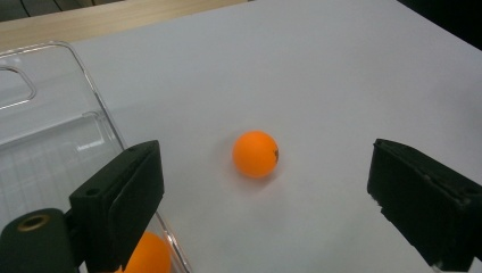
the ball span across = 37 millimetres
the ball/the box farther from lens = the box
